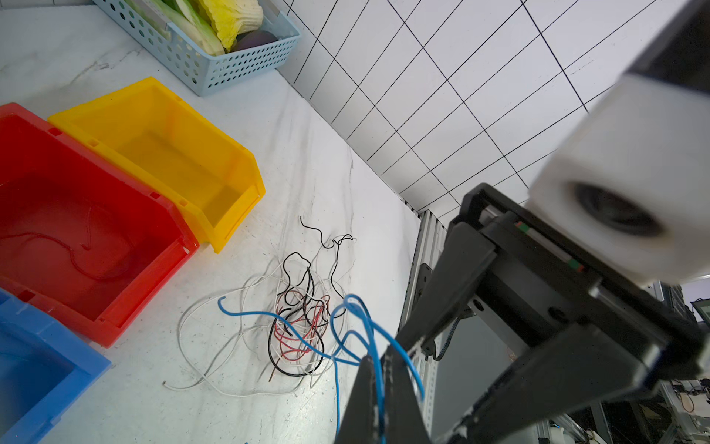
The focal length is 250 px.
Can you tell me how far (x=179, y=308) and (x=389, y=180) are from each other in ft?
1.890

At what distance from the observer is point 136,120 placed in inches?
11.91

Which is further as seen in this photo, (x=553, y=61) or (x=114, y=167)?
(x=553, y=61)

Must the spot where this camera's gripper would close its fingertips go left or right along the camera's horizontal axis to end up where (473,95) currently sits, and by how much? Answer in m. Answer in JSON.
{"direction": "right", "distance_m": 0.235}

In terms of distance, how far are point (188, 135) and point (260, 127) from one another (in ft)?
0.536

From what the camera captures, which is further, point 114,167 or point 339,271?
point 339,271

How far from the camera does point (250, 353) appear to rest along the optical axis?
0.318 meters

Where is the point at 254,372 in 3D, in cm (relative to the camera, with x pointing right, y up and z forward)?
(-14.2, -17.6, 31.3)

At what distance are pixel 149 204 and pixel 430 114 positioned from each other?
0.563 metres

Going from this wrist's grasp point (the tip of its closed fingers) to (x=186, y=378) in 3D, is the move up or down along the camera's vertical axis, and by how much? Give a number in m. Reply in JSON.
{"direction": "down", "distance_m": 0.108}

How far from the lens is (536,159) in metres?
0.594

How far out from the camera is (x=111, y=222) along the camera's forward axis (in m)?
0.280

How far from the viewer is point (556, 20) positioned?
0.452 m

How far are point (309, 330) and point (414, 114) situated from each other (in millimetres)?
512

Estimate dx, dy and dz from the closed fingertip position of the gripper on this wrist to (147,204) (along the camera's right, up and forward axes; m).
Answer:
(-0.224, 0.068, 0.158)

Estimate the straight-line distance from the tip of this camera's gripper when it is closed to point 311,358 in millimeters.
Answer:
315

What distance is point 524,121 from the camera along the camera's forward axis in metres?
0.556

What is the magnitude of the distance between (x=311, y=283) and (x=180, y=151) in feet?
0.866

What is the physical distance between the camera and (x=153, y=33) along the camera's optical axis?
36.7 centimetres

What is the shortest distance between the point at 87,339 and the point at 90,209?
13.0cm

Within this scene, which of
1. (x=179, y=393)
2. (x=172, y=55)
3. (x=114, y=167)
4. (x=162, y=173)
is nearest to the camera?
(x=114, y=167)

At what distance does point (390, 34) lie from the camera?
0.537 meters

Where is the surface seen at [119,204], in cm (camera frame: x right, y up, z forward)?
(-26.3, 1.9, 26.4)

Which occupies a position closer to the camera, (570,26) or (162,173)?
(162,173)

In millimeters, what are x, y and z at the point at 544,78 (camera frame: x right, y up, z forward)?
(356, 272, 503)

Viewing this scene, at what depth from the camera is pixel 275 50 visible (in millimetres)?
510

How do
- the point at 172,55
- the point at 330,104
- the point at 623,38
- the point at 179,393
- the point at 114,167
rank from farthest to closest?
the point at 330,104 → the point at 623,38 → the point at 172,55 → the point at 179,393 → the point at 114,167
